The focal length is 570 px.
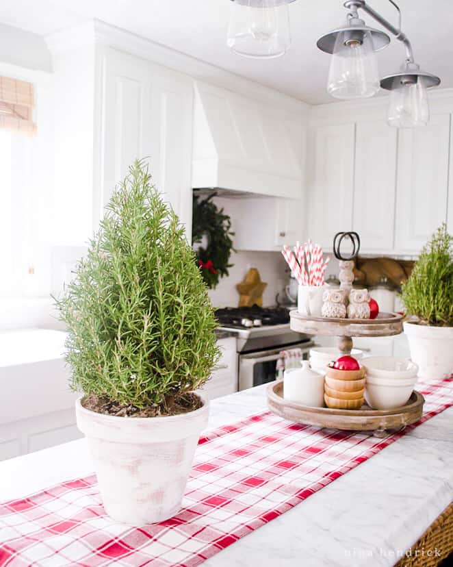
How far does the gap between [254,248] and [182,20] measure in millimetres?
1714

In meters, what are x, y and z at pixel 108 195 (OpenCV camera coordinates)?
(-0.58, -0.43, 2.80)

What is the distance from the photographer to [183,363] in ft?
2.70

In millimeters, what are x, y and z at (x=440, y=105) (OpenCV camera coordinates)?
(1319, -1100, 3490)

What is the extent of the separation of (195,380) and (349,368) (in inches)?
21.2

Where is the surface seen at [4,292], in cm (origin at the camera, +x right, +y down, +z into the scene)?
(-114, 5, 291)

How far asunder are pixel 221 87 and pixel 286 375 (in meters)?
2.44

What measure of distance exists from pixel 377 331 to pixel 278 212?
2.58m

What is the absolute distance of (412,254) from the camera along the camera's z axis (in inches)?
143

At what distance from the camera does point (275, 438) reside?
1236mm

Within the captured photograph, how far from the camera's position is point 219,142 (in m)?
3.17

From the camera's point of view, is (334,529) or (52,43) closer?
(334,529)

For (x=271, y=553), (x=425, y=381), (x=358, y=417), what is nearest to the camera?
(x=271, y=553)

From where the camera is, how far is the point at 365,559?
769mm

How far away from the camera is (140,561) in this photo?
73 centimetres

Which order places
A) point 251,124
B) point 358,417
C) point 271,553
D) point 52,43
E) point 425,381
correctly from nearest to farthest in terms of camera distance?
point 271,553
point 358,417
point 425,381
point 52,43
point 251,124

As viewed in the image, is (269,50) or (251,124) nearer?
(269,50)

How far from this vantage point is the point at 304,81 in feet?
11.2

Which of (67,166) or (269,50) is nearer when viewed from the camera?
(269,50)

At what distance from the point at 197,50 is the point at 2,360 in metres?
1.85

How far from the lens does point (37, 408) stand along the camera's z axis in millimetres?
2043

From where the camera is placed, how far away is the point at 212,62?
10.2ft

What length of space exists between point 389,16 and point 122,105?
51.0 inches
